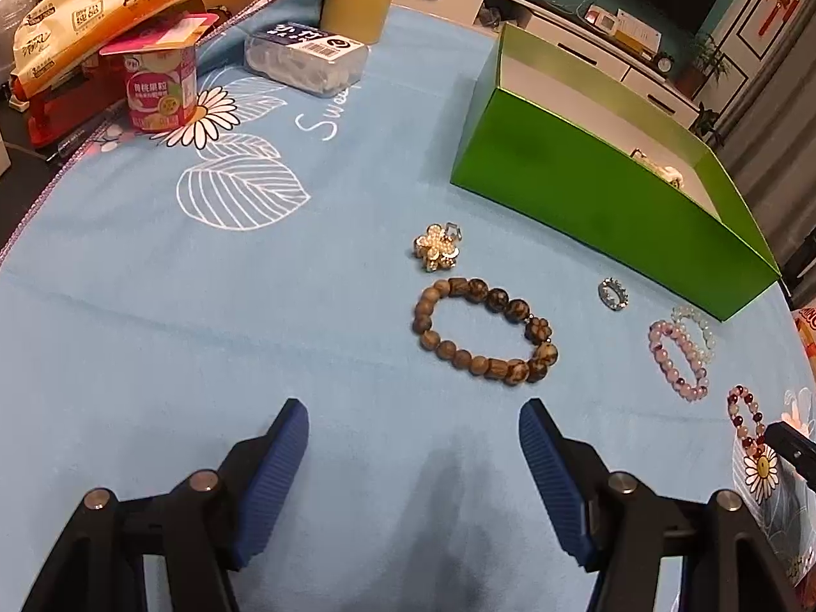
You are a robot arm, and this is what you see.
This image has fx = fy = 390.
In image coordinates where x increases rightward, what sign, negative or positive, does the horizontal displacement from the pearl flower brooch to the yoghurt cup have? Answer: negative
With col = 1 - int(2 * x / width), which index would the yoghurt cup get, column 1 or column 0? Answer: column 1
